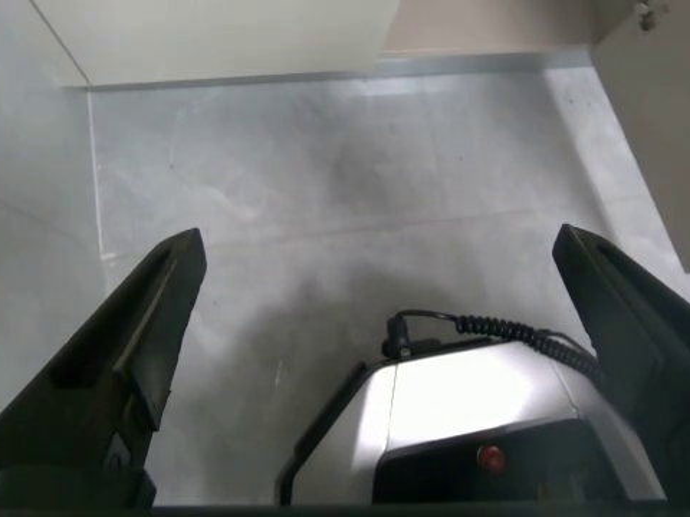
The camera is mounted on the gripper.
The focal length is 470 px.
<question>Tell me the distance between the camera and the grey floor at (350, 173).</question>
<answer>79.7 cm</answer>
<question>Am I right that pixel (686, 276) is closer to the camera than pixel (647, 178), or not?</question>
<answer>no</answer>
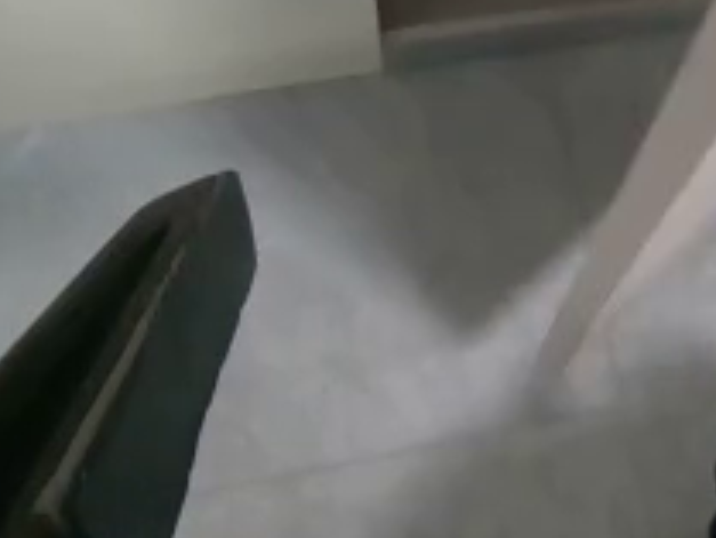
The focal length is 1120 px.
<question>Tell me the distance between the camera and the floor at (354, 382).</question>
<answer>77.1 cm</answer>
